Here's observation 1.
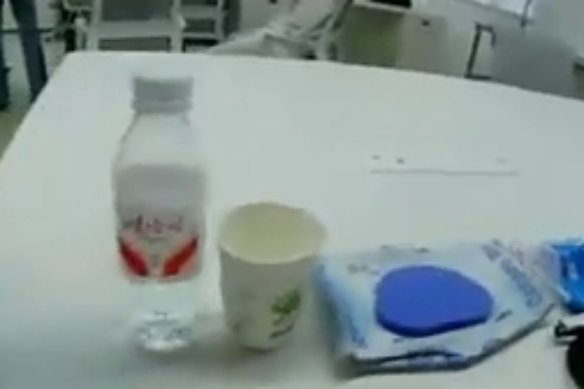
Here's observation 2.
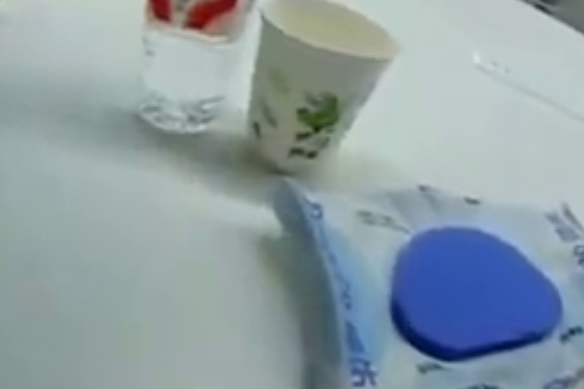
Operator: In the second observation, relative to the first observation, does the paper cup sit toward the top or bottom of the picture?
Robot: top
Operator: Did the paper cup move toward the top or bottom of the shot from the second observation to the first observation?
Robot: bottom
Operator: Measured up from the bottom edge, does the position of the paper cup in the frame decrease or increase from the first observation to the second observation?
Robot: increase
